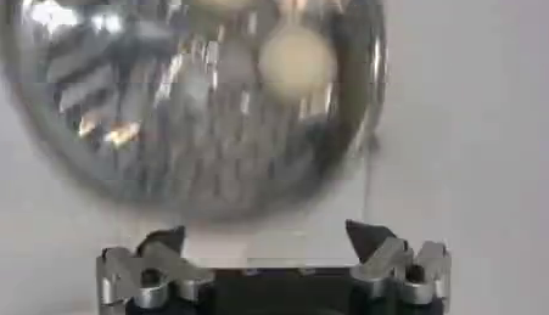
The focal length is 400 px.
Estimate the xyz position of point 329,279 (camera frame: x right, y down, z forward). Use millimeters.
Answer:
(18, 39, 132)

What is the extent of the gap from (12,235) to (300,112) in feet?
0.974

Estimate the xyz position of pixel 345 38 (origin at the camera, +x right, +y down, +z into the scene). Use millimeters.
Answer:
(61, -103, 342)

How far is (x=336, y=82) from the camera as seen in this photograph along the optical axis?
0.347 m

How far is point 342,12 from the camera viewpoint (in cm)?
33.8

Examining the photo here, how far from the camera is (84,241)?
0.392m

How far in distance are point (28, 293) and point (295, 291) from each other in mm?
350

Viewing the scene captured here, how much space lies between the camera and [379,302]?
0.127m

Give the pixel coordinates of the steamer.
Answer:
(186, 66)

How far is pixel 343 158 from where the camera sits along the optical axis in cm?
33.8

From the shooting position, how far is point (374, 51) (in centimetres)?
33.5

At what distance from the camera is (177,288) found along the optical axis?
123mm

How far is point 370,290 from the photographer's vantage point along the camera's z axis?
0.419 feet

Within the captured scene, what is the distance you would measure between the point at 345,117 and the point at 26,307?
0.344 meters
